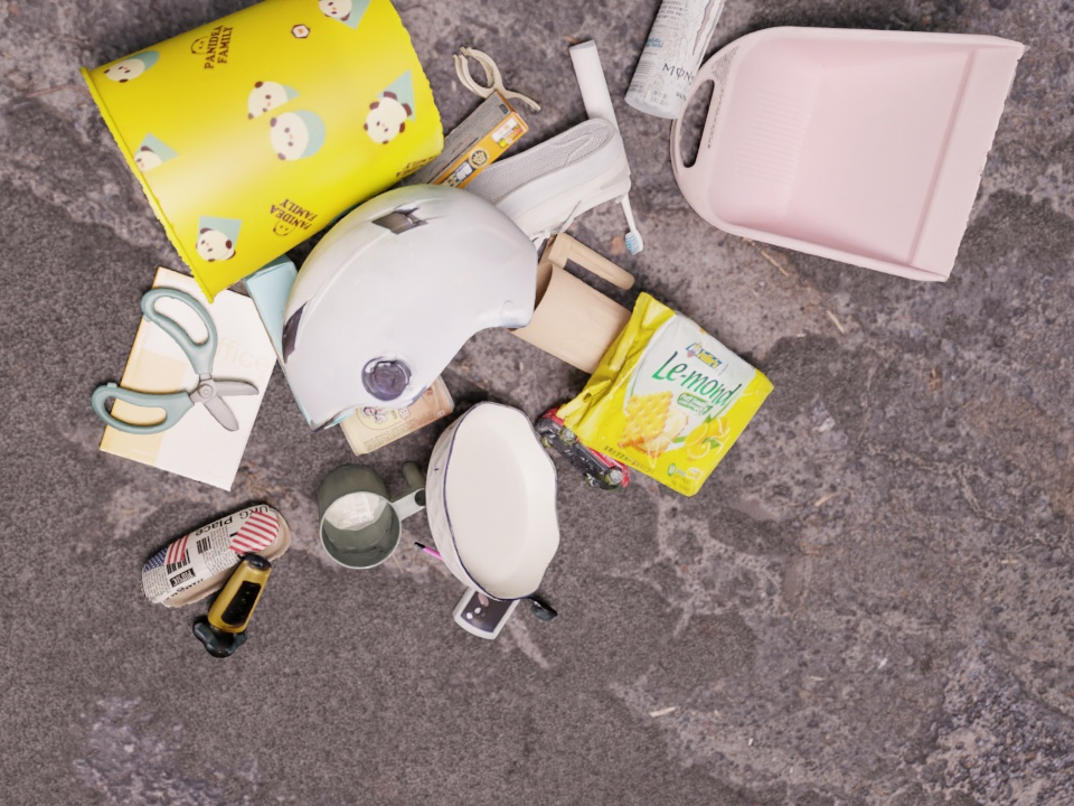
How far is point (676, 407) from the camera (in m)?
1.033
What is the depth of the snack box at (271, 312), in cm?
103.3
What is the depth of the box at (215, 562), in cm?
108.6
